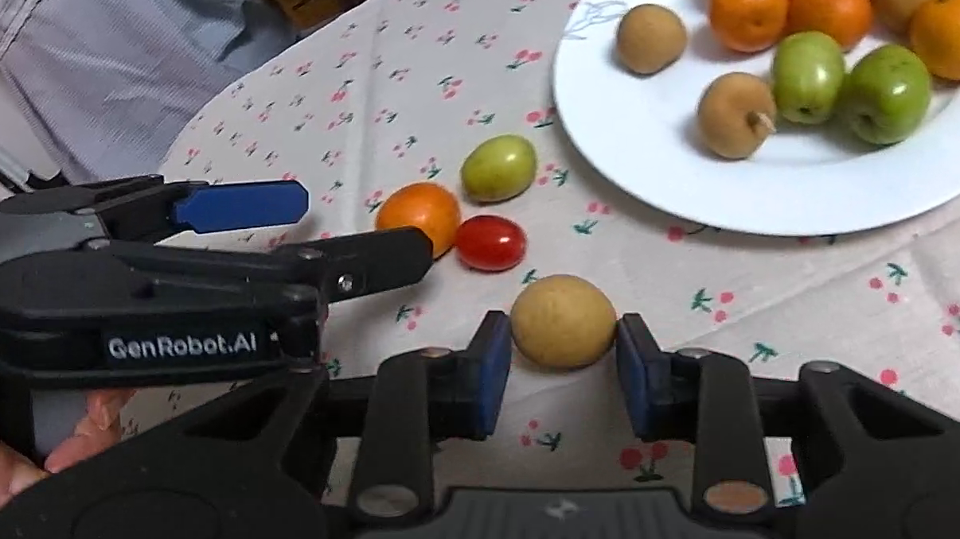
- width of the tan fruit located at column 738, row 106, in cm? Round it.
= 3
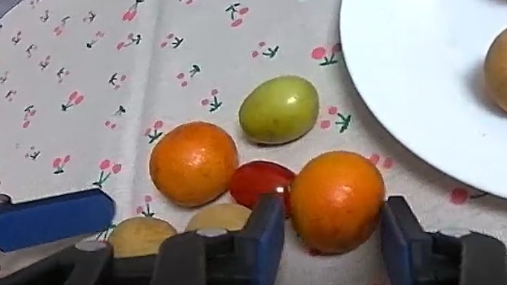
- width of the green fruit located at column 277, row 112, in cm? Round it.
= 3
